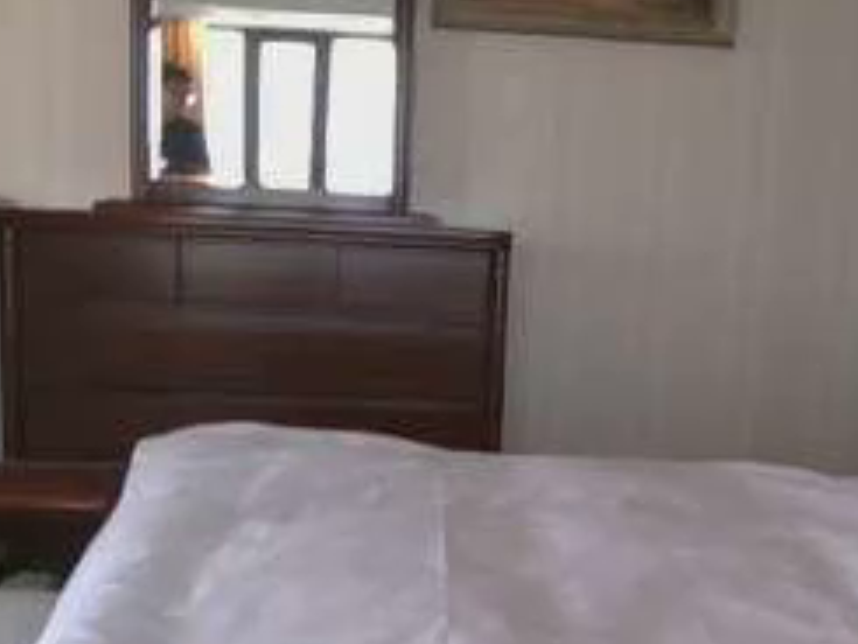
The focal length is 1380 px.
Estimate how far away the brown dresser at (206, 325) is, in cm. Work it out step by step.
True size ~ 113.9 cm
Edges: (2, 334), (506, 314)
Apparent size = sqrt((506 - 2)**2 + (334 - 314)**2) = 504 px
Distance from the camera = focal length * true size / apparent size = 1380 * 113.9 / 504 = 311.9 cm
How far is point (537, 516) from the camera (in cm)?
142.7
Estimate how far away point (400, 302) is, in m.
3.208
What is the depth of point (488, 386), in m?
3.276
